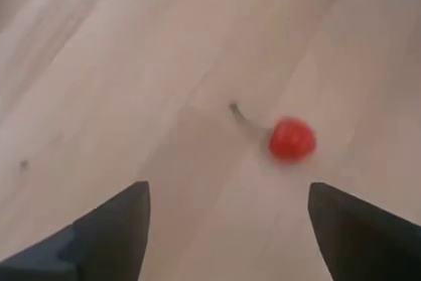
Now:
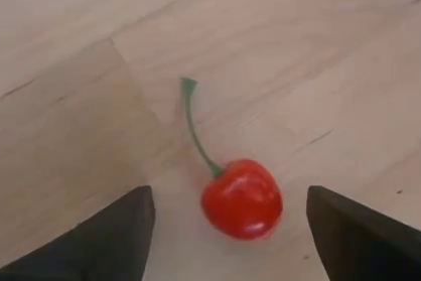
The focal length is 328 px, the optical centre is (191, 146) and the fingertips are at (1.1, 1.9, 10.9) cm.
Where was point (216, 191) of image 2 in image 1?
[274, 139]
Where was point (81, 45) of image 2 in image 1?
[176, 114]
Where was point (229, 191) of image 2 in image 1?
[282, 136]
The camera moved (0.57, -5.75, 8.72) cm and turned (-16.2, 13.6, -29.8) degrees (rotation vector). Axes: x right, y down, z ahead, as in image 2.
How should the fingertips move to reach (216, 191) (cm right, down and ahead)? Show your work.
Same point in image 1: (274, 139)
Lens distortion: small
Corrected for the turn = (274, 139) rotated by (16.2, -13.6, 29.8) degrees = (215, 72)
Shift in y = 72 - 191 = -119 px
Pixels from centre = 72 - 146 = -74 px
Depth = (focal length * move down - pixels from centre * move ahead) / shift = (328 * (-5.75) - (-74) * 8.72) / (-119) = (-1886 - (-645.28)) / (-119) = -1240.72 / (-119) = 10.4 cm
Right of the camera = (x - centre x) * depth / focal length = (216 - 191) * 10.4 / 328 = 0.8 cm
Down from the camera = (y - centre y) * depth / focal length = (191 - 146) * 10.4 / 328 = 1.4 cm
Offset = (right, down, depth) - fingertips = (0.8, 1.4, 10.4) - (1.1, 1.9, 10.9) = (-0.3, -0.5, -0.5) cm
Is that point where the fingertips would close? yes
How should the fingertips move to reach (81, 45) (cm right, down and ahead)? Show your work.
Same point in image 1: (176, 114)
Lens distortion: small
Corrected for the turn = (176, 114) rotated by (16.2, -13.6, 29.8) degrees = (141, -9)
Shift in x = 141 - 81 = 60 px
Pixels from centre = 141 - 191 = -50 px
Depth = (focal length * move right - pixels from centre * move ahead) / shift = (328 * 0.57 - (-50) * 8.72) / 60 = (186.96 - (-436)) / 60 = 622.96 / 60 = 10.4 cm
Right of the camera = (x - centre x) * depth / focal length = (81 - 191) * 10.4 / 328 = -3.5 cm
Down from the camera = (y - centre y) * depth / focal length = (45 - 146) * 10.4 / 328 = -3.2 cm
Offset = (right, down, depth) - fingertips = (-3.5, -3.2, 10.4) - (1.1, 1.9, 10.9) = (-4.6, -5.1, -0.5) cm
Is that point where the fingertips would close? no
